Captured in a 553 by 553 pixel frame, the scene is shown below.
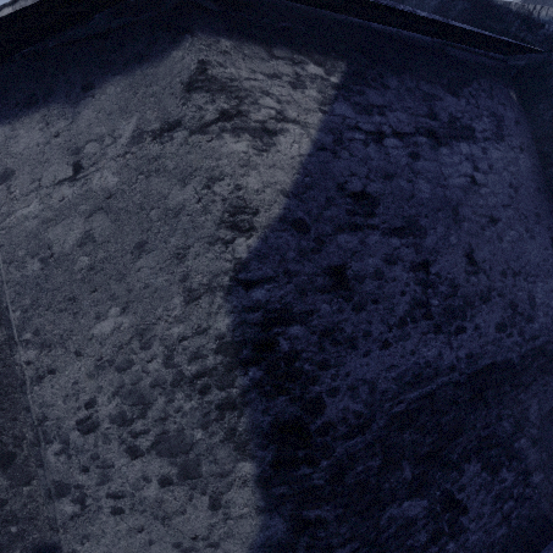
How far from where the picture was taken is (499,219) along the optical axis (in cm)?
584

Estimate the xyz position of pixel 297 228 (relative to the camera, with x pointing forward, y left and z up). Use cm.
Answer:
(414, -23, 48)

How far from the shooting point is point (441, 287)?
483 centimetres

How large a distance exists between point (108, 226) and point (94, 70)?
1.72m

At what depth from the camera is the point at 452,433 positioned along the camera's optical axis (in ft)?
13.9

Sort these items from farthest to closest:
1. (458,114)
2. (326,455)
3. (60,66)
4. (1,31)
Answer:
(458,114) > (60,66) > (1,31) > (326,455)

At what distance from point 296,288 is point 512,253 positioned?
12.7 feet

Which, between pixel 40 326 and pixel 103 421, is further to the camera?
pixel 40 326

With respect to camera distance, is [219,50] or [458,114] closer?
[219,50]

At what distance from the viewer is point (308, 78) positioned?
485 cm

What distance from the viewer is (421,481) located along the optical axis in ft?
12.7

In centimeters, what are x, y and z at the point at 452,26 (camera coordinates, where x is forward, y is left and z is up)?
(561, -246, 343)

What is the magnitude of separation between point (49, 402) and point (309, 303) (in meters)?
2.98

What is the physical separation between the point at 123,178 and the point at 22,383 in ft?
8.15

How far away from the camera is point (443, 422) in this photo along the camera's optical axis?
13.9ft

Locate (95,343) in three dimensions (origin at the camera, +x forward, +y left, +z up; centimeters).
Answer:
(419, 188, -73)

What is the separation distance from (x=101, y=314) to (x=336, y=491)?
2.97 m

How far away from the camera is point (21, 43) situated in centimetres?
463

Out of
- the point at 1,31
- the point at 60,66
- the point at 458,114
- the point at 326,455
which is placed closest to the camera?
the point at 326,455

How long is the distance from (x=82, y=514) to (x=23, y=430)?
3.63ft

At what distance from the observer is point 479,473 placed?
4.27m

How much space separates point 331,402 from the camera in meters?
3.70
